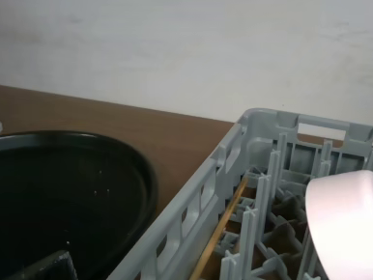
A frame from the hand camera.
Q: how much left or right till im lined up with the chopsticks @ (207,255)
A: 15 mm left
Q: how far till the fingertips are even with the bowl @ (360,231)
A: 97 mm
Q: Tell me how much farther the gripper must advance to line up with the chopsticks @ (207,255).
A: 153 mm
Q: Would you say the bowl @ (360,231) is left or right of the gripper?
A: right
